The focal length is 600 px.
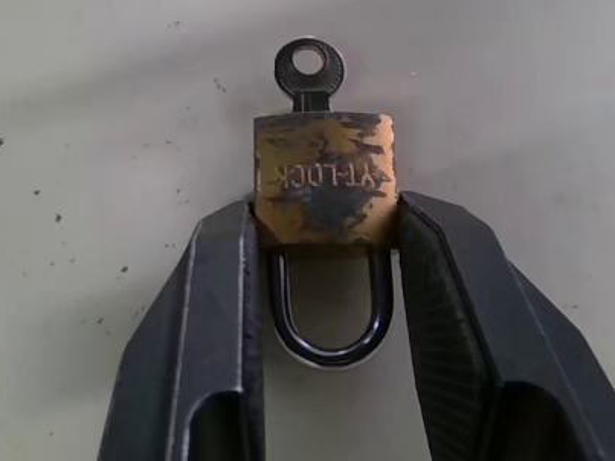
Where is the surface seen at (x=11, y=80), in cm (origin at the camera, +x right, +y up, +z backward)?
(-5.7, 2.9, -11.1)

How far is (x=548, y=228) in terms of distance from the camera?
11.2cm

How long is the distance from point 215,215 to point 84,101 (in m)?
0.04

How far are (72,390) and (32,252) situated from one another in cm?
2.5

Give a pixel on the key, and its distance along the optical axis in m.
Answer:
(307, 69), 0.101 m

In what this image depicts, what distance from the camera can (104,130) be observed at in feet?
0.36

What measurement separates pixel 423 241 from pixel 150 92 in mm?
61

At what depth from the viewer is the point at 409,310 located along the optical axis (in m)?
0.09

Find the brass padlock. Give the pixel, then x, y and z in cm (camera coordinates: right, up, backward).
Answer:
[324, 179], at (0.3, 0.8, -9.4)

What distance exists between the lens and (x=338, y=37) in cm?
11.7

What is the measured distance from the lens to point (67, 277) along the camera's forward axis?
104 millimetres

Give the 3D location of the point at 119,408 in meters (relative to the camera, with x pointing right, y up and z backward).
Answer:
(-0.019, -0.018, -0.061)

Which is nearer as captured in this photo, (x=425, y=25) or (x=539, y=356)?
(x=539, y=356)

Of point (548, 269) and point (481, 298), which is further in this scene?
point (548, 269)

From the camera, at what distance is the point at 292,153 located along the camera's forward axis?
0.09m

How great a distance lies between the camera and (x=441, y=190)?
0.370 feet

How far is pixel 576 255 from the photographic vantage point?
0.364 ft

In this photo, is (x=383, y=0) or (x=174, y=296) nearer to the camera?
(x=174, y=296)
